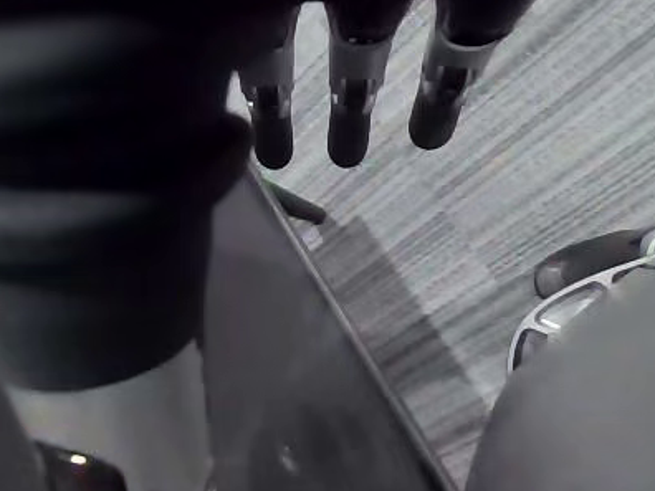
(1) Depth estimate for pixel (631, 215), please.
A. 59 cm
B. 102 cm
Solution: A.
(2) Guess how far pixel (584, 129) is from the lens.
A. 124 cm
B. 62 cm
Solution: B.
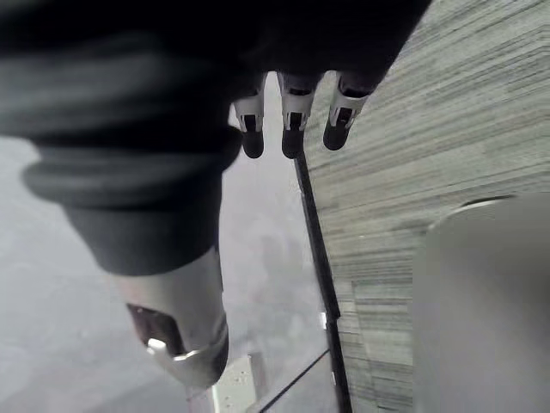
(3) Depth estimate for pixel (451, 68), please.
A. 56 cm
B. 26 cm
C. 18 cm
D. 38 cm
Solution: A.
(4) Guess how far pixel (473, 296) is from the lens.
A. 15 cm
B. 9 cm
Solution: A.
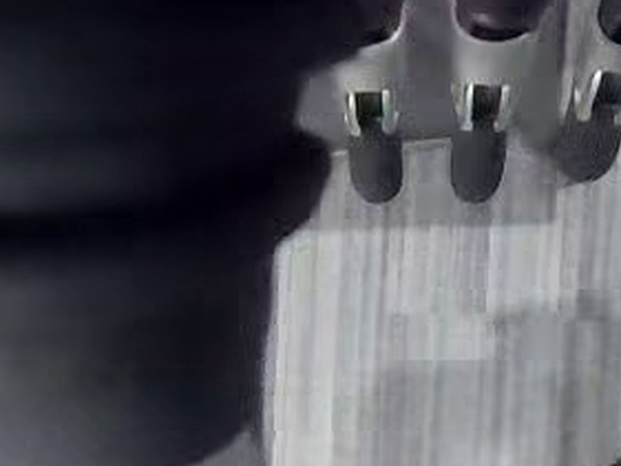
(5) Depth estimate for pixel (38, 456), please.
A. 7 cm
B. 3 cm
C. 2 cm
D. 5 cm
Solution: A.
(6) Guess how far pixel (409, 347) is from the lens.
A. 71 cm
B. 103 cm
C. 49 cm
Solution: A.
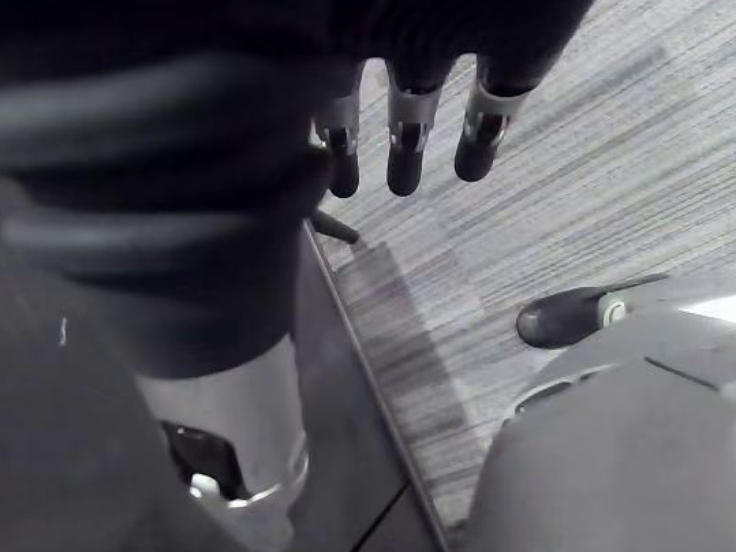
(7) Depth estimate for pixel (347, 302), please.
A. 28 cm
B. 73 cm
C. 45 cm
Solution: B.
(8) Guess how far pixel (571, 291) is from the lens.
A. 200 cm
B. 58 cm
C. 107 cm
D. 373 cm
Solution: B.
